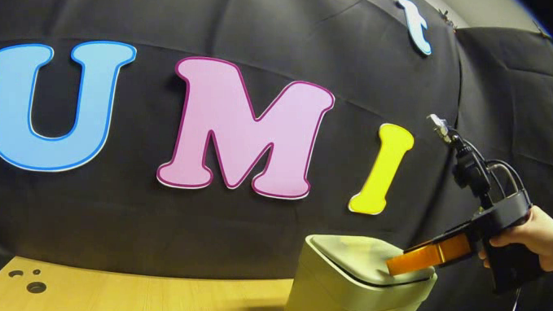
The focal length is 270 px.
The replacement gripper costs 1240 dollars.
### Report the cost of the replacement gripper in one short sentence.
The replacement gripper costs 1240 dollars.

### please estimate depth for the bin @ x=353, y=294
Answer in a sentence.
The scene depth at the bin @ x=353, y=294 is 274 mm.

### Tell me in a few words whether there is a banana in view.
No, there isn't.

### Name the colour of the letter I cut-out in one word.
Yellow

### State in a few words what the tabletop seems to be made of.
Light-coloured wood

